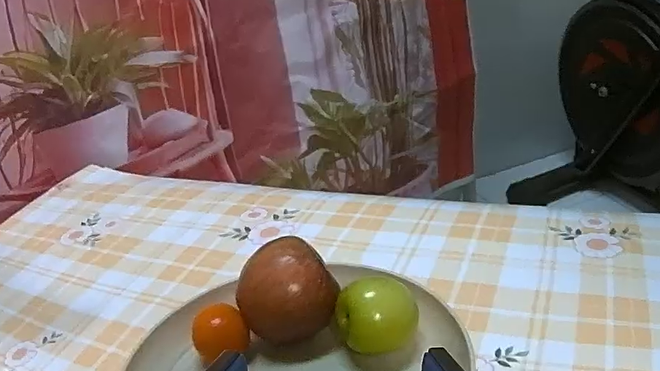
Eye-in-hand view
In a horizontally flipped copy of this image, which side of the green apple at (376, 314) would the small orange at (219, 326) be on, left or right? Right.
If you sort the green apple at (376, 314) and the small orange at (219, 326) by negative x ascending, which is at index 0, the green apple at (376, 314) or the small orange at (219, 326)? The green apple.
